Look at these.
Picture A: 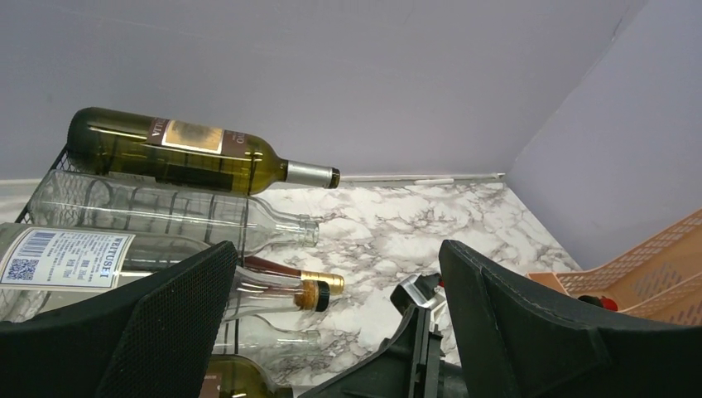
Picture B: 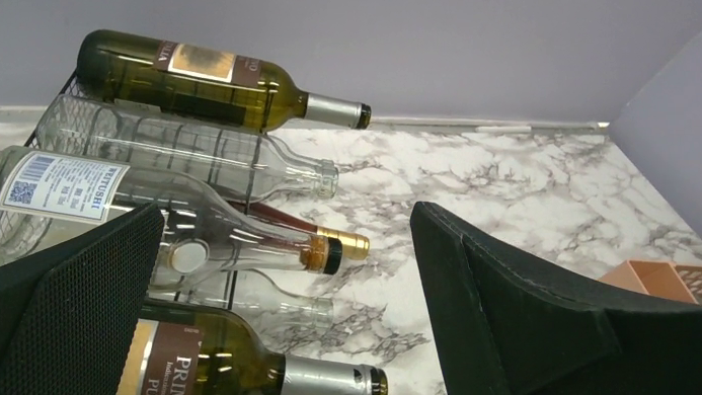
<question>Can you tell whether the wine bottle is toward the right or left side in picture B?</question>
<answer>left</answer>
